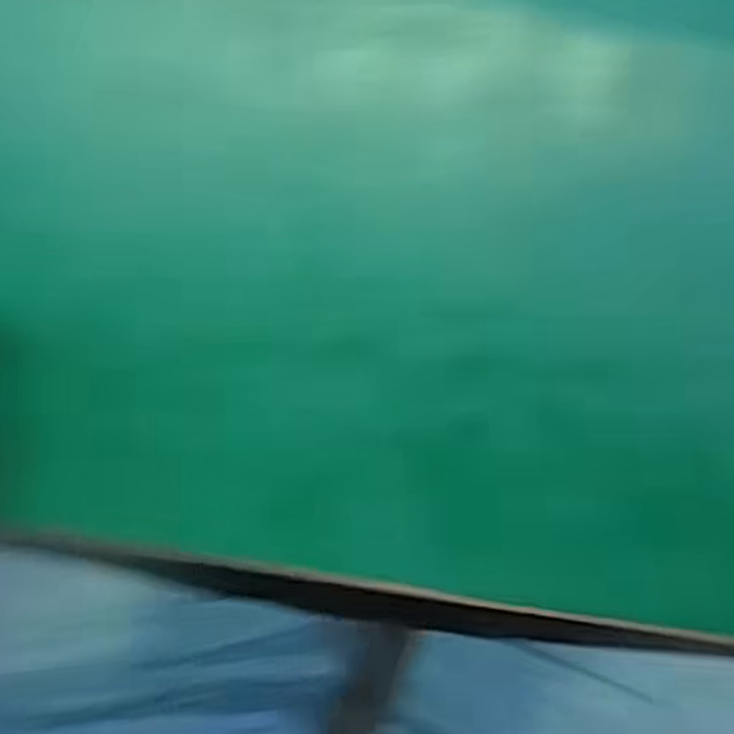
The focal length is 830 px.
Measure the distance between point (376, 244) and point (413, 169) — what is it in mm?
35

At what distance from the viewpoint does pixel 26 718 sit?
1.334 feet

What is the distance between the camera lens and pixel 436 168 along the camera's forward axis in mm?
339

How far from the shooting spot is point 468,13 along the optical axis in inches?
12.74

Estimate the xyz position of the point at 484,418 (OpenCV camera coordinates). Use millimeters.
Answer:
(46, 18, 345)

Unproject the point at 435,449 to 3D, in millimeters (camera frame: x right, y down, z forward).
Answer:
(26, 30, 347)

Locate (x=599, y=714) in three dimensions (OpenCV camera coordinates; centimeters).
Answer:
(11.2, 16.5, 44.9)

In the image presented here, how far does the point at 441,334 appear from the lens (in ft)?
1.138

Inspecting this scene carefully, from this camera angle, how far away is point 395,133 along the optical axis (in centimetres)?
33.8

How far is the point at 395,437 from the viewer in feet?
1.146

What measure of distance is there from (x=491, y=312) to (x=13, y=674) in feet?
0.918

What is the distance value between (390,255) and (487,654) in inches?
9.16

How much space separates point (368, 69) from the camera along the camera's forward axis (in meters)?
0.331

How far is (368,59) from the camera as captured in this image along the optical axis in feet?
1.082

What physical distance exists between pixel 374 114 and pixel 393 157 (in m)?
0.020

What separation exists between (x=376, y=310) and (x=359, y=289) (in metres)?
0.011

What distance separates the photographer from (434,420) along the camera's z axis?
34.6 cm
